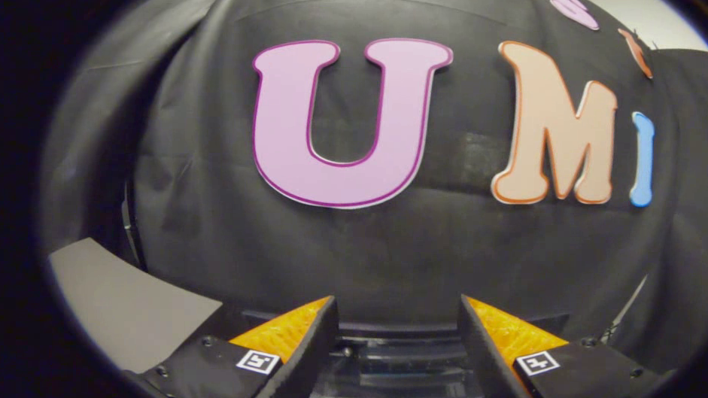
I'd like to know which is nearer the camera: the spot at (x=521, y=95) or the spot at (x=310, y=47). the spot at (x=521, y=95)
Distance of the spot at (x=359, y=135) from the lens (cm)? about 34.1 cm
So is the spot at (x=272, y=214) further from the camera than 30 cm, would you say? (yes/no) yes
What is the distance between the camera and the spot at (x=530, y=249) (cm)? about 33.1 cm
